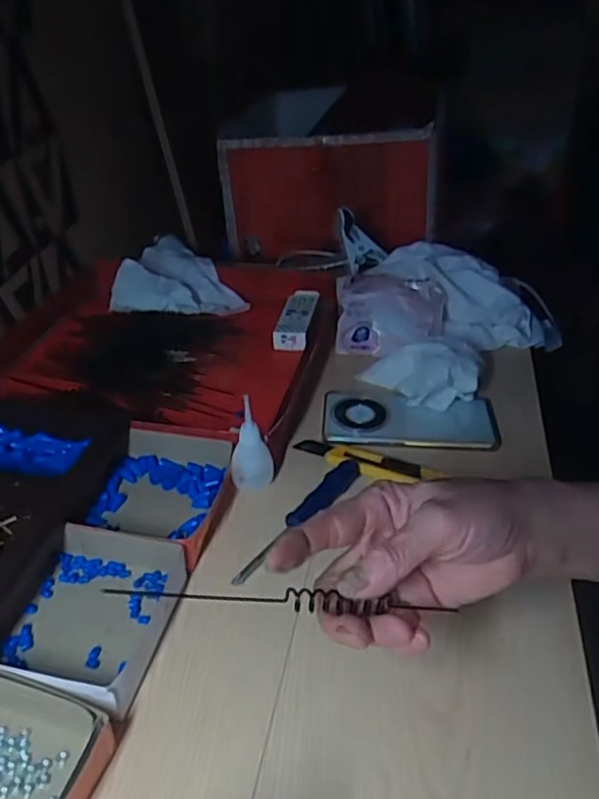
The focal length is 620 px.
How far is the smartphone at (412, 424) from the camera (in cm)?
62.5
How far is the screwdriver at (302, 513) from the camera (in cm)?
50.4
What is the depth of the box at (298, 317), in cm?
78.0
